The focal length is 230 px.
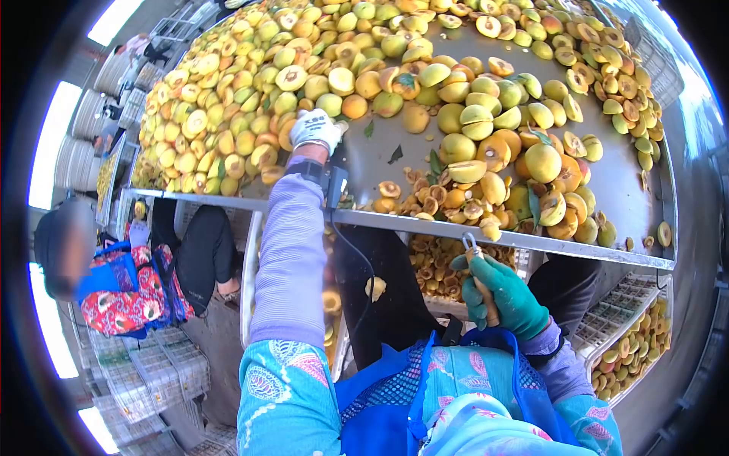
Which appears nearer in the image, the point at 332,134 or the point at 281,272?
the point at 281,272

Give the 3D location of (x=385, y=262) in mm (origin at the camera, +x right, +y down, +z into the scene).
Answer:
(5, 56, 394)

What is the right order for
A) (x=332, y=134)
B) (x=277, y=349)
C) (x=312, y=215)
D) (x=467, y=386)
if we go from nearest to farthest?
(x=277, y=349) < (x=467, y=386) < (x=312, y=215) < (x=332, y=134)

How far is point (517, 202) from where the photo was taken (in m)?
0.34

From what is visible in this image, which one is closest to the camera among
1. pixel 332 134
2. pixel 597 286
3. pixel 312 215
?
pixel 312 215

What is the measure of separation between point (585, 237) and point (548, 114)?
0.23 metres

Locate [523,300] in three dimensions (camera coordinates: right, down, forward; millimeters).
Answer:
(176, 89, 244)

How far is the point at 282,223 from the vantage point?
0.909ft

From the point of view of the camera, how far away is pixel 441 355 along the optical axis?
274mm

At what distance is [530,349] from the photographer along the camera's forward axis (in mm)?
248

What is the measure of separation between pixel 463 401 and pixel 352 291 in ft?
0.90

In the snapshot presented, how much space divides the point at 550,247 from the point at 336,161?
432mm

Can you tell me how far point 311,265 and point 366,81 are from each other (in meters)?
0.36

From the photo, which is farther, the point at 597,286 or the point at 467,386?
the point at 597,286

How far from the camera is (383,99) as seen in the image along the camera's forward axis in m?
0.41

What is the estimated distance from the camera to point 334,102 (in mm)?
417

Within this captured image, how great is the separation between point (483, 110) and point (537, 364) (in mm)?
403

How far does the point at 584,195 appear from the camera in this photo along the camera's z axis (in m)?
0.30

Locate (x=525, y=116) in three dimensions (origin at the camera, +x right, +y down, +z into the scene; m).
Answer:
(0.262, -0.209, 0.333)

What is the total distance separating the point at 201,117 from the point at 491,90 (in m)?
0.70

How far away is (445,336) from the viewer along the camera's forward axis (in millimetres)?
381

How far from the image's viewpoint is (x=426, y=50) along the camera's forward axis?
37.0cm

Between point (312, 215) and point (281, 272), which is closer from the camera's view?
point (281, 272)
